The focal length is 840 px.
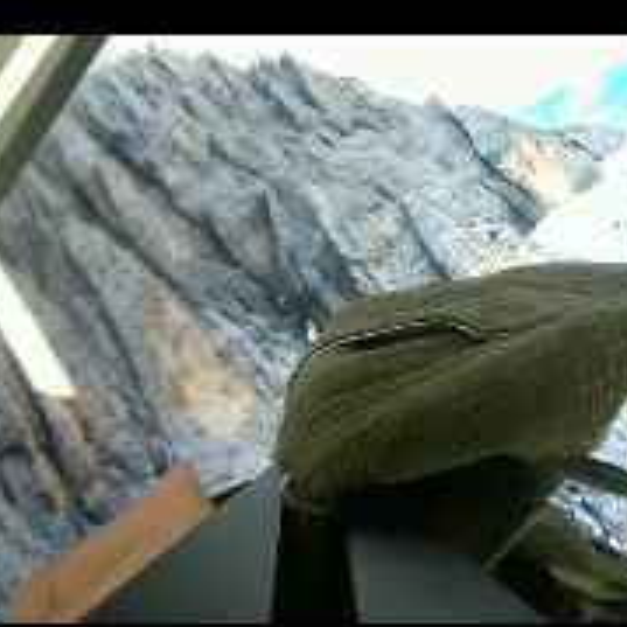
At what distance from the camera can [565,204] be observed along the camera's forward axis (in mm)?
530

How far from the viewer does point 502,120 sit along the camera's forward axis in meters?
0.57

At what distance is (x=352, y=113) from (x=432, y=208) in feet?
0.36

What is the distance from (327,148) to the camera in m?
0.65

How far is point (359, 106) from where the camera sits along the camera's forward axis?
0.64 metres

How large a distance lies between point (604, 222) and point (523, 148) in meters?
0.08

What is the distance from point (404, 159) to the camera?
607 millimetres

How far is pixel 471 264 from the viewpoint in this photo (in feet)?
1.85

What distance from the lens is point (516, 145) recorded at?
55.7cm

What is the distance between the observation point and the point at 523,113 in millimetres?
557

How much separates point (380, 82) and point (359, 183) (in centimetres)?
7.7

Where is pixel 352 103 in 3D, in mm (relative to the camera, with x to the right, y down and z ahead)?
(29, -159, 644)

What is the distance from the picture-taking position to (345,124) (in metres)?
0.64

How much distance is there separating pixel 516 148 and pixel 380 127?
0.11 metres

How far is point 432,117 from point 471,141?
3.8 centimetres

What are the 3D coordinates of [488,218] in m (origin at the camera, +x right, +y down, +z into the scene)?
(0.115, -0.062, 0.561)

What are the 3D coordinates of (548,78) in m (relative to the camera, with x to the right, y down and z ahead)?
(0.151, -0.151, 0.552)
